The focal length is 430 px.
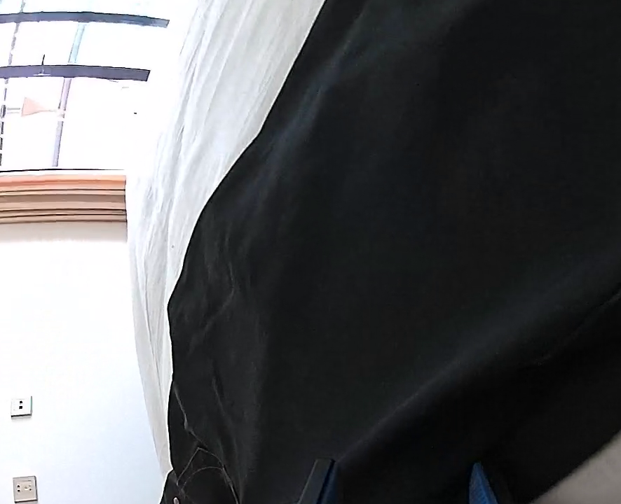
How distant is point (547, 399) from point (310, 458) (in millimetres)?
93

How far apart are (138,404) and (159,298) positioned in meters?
1.142

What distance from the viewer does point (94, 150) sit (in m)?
2.419

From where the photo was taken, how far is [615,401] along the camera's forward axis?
65 mm

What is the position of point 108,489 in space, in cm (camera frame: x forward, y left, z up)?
(105.5, 65.9, -65.3)

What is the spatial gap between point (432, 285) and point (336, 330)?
0.040 meters

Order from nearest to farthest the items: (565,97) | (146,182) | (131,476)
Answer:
(565,97) → (146,182) → (131,476)

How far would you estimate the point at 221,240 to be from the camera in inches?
8.46

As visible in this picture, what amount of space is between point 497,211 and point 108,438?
57.46 inches

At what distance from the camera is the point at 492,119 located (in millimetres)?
91

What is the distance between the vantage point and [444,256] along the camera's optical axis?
102mm

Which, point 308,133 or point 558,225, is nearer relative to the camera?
point 558,225

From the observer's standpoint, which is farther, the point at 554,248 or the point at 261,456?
the point at 261,456

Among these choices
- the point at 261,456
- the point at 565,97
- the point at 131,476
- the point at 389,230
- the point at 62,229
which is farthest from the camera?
the point at 62,229

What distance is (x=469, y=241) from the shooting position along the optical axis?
0.315 ft

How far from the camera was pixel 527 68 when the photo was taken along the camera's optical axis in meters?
0.083

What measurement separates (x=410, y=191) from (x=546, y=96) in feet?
0.144

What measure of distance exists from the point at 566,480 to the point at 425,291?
0.191ft

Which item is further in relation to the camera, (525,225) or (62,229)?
(62,229)

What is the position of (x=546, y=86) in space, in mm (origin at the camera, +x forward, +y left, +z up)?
(80, -48, 40)

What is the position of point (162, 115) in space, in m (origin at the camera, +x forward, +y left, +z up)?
(0.605, 0.229, 0.215)

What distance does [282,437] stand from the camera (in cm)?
15.6

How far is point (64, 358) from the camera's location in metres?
1.426
